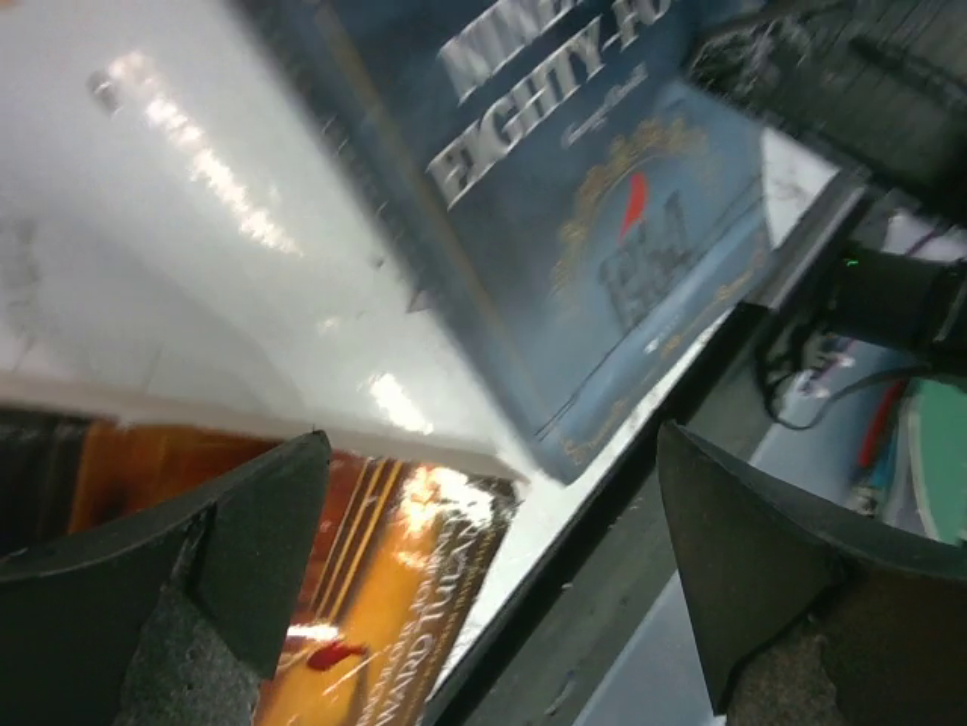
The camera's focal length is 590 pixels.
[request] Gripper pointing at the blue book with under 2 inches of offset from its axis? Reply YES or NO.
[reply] YES.
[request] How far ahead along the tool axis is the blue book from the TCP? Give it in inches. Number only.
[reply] 2.9
